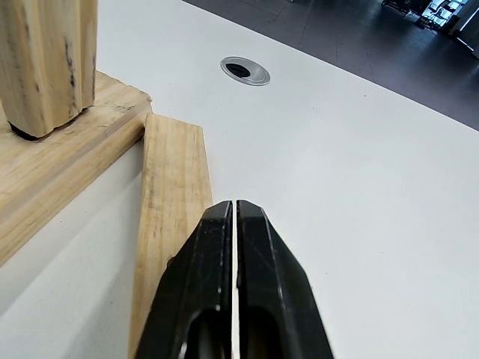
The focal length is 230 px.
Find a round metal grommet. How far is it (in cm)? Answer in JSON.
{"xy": [245, 70], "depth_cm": 32.3}
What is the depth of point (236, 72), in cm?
31.1
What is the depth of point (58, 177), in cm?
12.6
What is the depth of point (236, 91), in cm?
28.5
